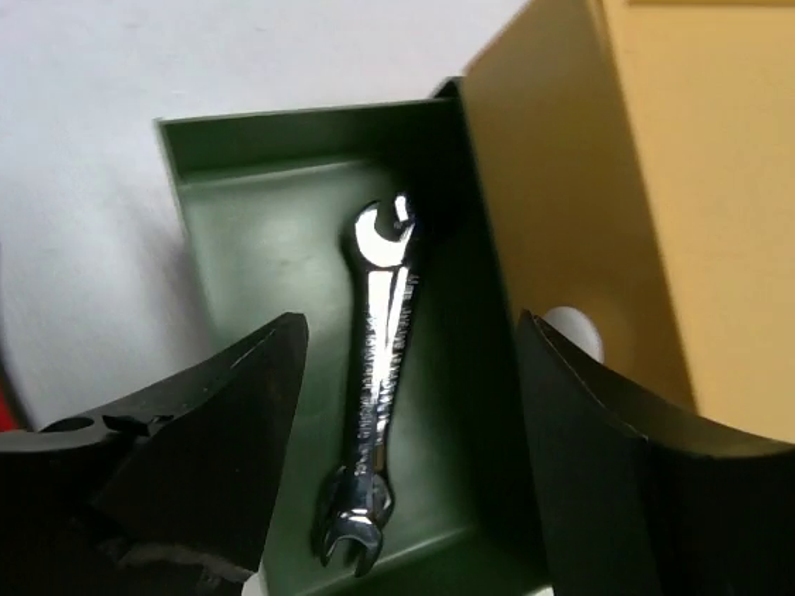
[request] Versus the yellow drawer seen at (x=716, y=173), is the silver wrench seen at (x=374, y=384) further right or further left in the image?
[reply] left
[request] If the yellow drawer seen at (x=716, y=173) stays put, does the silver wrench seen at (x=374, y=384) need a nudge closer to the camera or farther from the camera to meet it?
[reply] closer
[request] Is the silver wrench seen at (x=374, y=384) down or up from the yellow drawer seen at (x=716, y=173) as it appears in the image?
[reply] down
